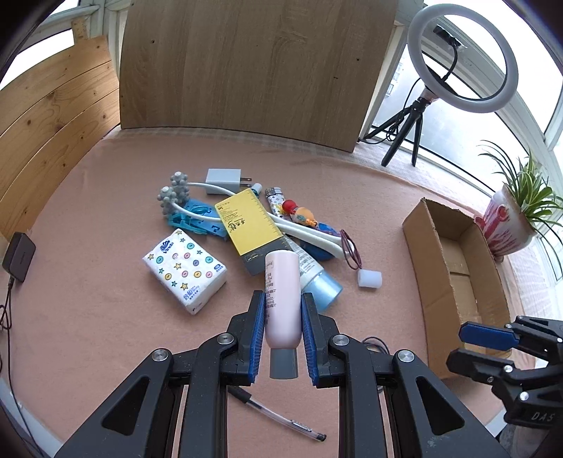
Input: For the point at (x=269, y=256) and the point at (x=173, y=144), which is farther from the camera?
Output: The point at (x=173, y=144)
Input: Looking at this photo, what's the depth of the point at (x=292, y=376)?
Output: 9.5 cm
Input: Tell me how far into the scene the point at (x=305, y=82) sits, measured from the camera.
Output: 33.0 cm
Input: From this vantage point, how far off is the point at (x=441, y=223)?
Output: 30.5 cm
